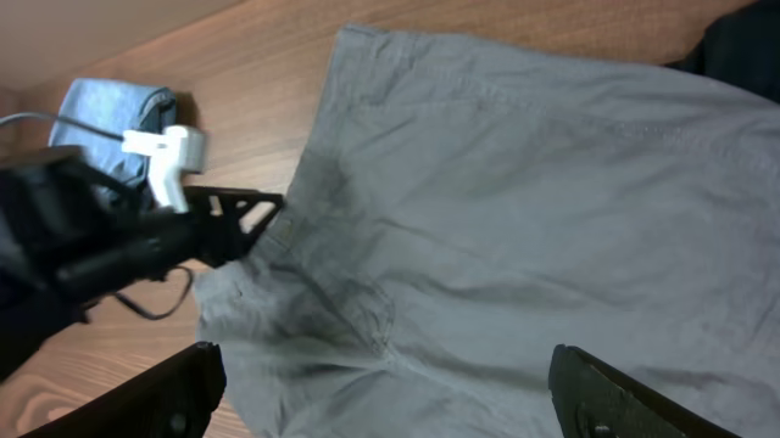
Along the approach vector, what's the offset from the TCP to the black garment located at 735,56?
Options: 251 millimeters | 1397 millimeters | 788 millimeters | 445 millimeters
251 millimeters
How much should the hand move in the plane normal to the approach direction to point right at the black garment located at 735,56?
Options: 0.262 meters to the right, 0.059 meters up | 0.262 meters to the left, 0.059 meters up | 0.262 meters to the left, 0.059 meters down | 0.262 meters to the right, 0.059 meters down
0.262 meters to the right, 0.059 meters up
